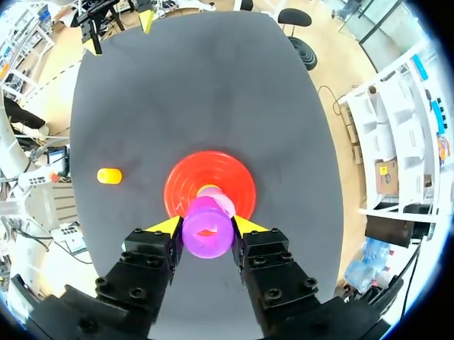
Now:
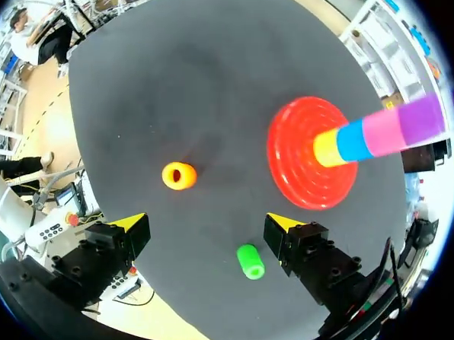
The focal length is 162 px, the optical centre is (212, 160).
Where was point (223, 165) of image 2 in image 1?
[137, 179]
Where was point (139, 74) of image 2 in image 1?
[115, 99]
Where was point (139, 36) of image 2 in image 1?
[129, 61]
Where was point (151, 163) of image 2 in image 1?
[103, 162]
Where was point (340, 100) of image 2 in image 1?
[261, 158]
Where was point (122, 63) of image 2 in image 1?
[110, 83]
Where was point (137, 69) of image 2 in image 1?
[116, 94]
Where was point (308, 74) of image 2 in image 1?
[235, 129]
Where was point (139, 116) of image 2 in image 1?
[106, 130]
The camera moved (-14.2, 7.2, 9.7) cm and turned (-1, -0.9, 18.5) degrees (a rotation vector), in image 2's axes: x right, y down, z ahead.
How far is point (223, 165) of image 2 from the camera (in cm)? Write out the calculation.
Same point in image 1: (137, 179)
Lens distortion: too large to triangulate
Estimated depth ≈ 20.8 cm
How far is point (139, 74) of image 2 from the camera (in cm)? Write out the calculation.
Same point in image 1: (115, 99)
Lens distortion: too large to triangulate
Estimated depth ≈ 22.6 cm
